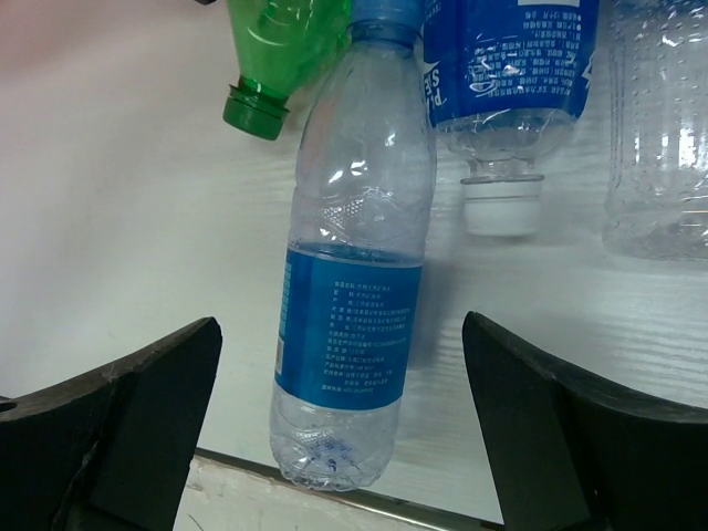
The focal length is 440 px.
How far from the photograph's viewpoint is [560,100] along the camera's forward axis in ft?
0.485

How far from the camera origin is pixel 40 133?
34.6 centimetres

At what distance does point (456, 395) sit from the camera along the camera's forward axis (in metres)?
0.223

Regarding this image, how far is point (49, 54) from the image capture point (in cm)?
33.2

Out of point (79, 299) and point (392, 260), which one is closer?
point (392, 260)

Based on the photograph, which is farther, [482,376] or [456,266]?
[456,266]

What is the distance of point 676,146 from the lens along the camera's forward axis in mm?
175

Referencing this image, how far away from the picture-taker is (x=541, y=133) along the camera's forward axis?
0.160 m

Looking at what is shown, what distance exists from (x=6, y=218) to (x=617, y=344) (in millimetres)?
465

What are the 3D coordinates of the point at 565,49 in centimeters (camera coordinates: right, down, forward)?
(6.9, -7.3, 14.3)

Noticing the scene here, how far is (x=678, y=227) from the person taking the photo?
0.581ft

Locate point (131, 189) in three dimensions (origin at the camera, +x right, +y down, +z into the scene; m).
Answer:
(-0.160, -0.056, 0.308)

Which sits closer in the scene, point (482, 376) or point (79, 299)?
point (482, 376)

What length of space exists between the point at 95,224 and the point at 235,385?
0.547 ft

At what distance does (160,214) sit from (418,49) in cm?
20.4

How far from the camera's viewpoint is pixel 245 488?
0.287 meters

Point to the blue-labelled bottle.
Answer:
(354, 288)

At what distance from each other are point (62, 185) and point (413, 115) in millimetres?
298
